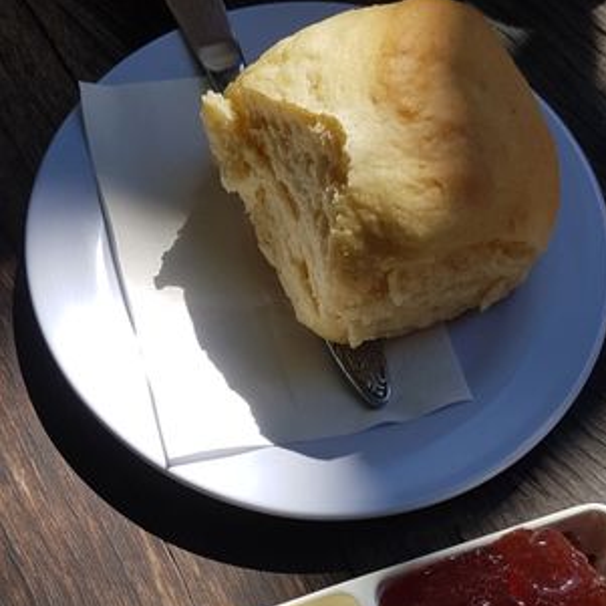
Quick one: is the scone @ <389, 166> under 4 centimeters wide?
No.
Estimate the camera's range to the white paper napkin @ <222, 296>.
~47.0 centimeters.
